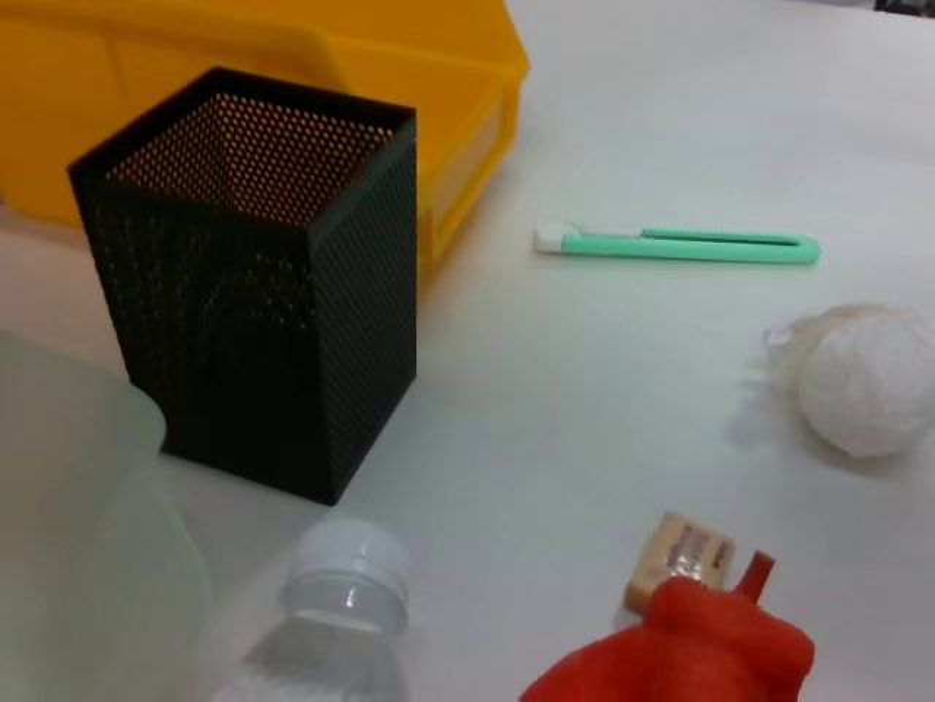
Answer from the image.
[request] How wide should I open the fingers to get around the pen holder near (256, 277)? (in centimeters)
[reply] I'd put it at 10.0 cm.
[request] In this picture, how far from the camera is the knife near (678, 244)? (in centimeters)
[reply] 39.7 cm, roughly.
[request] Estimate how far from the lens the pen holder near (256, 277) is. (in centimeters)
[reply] The depth is 23.5 cm.
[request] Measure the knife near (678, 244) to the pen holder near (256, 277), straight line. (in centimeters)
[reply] Close to 22.4 cm.
